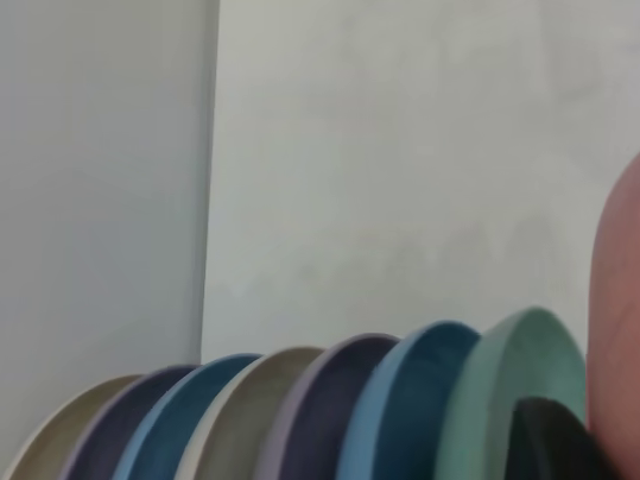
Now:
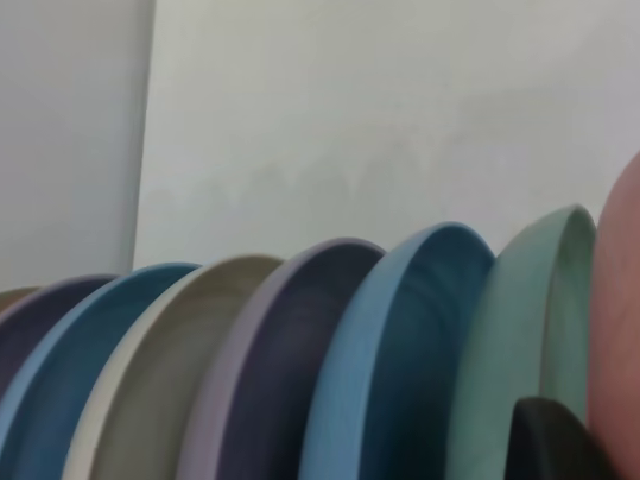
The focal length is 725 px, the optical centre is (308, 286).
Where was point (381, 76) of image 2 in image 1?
[398, 184]
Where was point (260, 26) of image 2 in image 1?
[297, 144]
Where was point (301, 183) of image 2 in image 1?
[335, 274]
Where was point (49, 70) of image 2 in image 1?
[125, 188]
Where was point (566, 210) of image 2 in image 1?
[519, 316]
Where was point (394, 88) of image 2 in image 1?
[410, 194]
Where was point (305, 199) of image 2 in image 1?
[340, 287]
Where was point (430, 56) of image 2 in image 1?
[438, 167]
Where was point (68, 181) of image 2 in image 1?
[142, 278]
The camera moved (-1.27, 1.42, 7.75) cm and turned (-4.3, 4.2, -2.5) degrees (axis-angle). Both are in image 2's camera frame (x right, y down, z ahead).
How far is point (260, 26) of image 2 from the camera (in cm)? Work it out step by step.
Match in image 1: (297, 144)
Lens distortion: small
Corrected for the turn = (297, 144) rotated by (4.3, -4.2, 2.5) degrees = (251, 84)
Disparity in y = 84 - 26 = 58 px
Pixels from centre = 84 - 286 = -202 px
Depth = (focal length * move down - pixels from centre * move ahead) / disparity = (725 * 1.42 - (-202) * 7.75) / 58 = (1029.5 - (-1565.5)) / 58 = 2595 / 58 = 44.7 cm
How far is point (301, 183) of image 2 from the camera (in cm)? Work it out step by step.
Match in image 1: (335, 274)
Lens distortion: small
Corrected for the turn = (335, 274) rotated by (4.3, -4.2, 2.5) degrees = (284, 219)
Disparity in y = 219 - 183 = 36 px
Pixels from centre = 219 - 286 = -67 px
Depth = (focal length * move down - pixels from centre * move ahead) / disparity = (725 * 1.42 - (-67) * 7.75) / 36 = (1029.5 - (-519.25)) / 36 = 1548.75 / 36 = 43.0 cm
